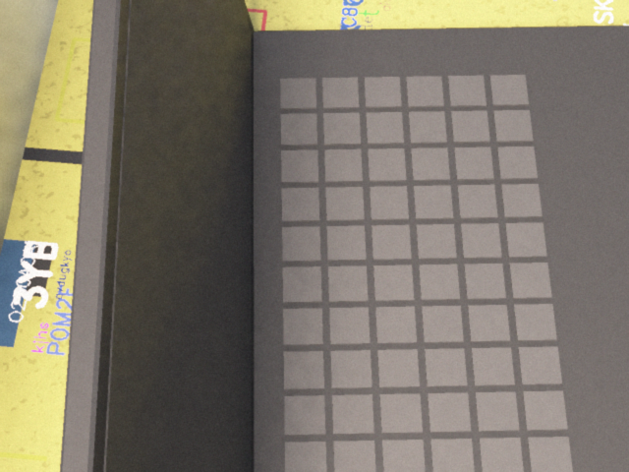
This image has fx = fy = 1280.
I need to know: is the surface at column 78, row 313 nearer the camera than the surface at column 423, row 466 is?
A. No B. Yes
B
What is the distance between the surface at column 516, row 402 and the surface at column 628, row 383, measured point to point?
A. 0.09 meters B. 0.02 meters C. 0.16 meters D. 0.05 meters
D
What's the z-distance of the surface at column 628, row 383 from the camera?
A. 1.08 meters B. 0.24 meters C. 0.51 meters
C
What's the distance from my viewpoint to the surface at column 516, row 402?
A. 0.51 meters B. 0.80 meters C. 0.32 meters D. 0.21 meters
A
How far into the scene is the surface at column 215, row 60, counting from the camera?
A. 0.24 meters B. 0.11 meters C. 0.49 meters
C
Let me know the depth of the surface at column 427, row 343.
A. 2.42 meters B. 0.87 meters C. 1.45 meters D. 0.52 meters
D
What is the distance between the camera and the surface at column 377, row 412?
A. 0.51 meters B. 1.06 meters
A
